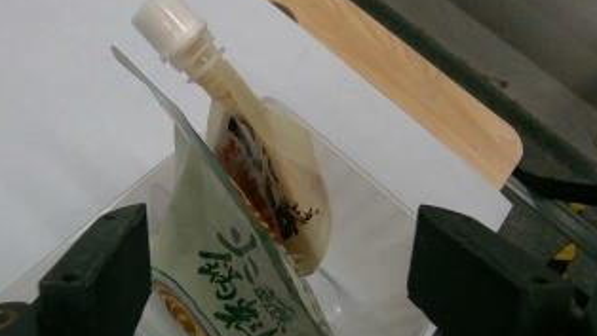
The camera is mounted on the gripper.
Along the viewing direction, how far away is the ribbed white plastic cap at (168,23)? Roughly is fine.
Approximately 12 centimeters.

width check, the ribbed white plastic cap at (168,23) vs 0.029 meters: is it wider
No.

